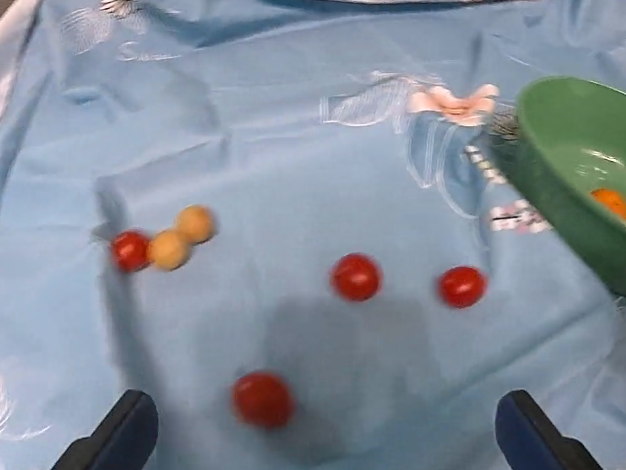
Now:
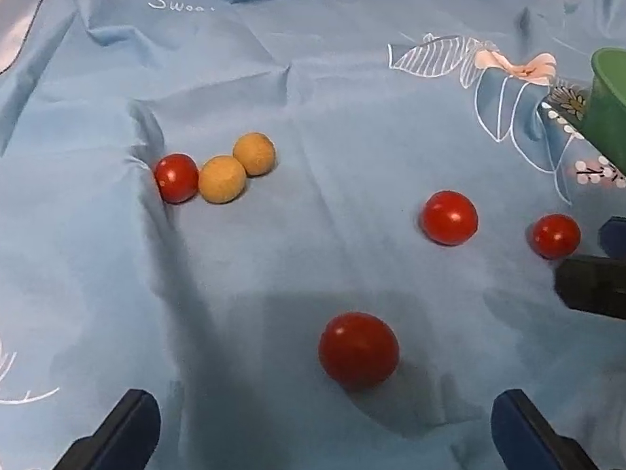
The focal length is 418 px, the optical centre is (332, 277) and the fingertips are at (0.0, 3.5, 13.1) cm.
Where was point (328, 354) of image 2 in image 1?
[235, 405]
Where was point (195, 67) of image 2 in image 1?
[149, 137]
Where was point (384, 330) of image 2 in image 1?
[283, 384]
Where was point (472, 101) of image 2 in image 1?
[403, 146]
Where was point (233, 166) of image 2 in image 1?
[177, 239]
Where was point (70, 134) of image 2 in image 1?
[47, 208]
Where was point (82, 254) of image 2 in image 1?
[59, 319]
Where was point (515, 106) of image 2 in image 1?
[444, 150]
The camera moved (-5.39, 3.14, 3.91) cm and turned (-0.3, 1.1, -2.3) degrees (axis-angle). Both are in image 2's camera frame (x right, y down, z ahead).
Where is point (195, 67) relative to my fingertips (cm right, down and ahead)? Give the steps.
Match in image 1: (149, 137)
Lens distortion: too large to triangulate
Estimated depth ≈ 26.6 cm
Right of the camera ≈ -10.0 cm
Down from the camera ≈ -15.3 cm
Offset = (right, down, depth) - fingertips = (-10.0, -15.3, 26.6) - (0.0, 3.5, 13.1) = (-10.0, -18.8, 13.5) cm
Between the fingers? no
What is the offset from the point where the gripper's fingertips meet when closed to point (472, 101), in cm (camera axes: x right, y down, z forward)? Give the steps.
Match in image 1: (403, 146)
Lens distortion: too large to triangulate
Estimated depth ≈ 30.0 cm
Right of the camera ≈ 11.2 cm
Down from the camera ≈ -14.1 cm
Offset = (right, down, depth) - fingertips = (11.2, -14.1, 30.0) - (0.0, 3.5, 13.1) = (11.2, -17.6, 16.9) cm
Between the fingers? no
